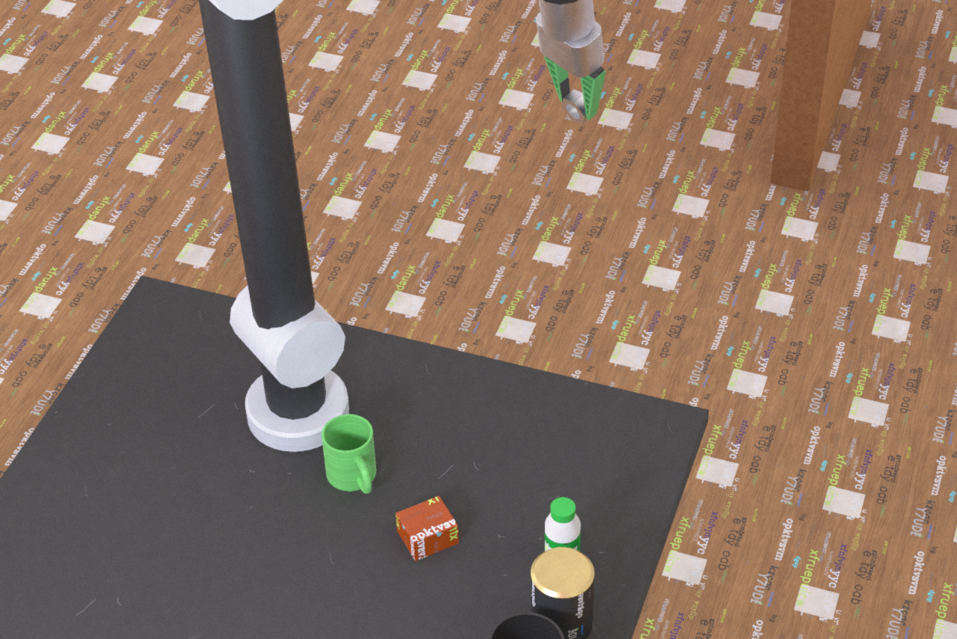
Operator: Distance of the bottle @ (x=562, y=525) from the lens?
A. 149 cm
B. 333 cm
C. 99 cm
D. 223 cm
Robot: D
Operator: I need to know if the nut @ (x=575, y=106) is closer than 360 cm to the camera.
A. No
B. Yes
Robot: B
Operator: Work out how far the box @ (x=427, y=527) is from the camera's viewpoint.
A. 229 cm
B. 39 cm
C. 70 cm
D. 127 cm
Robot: A
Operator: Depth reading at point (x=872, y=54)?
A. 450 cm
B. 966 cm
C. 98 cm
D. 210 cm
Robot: A
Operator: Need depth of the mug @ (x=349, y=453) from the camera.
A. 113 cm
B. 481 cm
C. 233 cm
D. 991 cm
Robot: C
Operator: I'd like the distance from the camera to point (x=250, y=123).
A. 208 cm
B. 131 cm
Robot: A
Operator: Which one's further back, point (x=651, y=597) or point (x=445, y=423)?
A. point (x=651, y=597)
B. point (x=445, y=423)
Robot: A
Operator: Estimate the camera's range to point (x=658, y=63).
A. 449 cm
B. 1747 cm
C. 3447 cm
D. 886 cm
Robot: A
